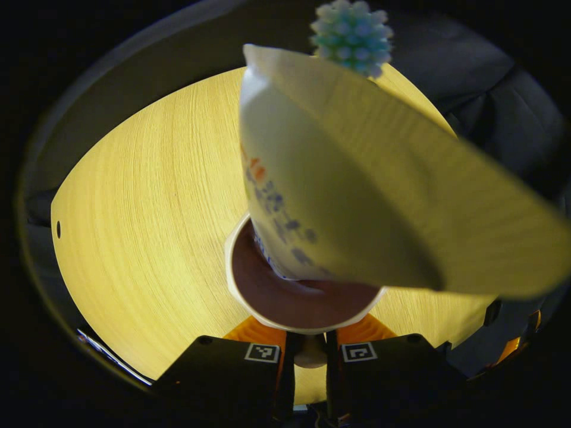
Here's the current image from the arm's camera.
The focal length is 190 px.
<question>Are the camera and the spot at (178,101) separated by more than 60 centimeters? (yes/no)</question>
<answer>no</answer>
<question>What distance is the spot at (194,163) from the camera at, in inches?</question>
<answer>I'd estimate 10.4 inches.</answer>
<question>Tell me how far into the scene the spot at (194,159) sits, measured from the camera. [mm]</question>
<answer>Roughly 265 millimeters.</answer>
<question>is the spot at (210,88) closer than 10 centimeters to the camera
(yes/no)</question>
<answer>no</answer>
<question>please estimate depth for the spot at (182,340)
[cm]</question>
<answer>Approximately 22.2 centimeters.</answer>
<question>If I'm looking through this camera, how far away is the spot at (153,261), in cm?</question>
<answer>26.0 centimeters.</answer>
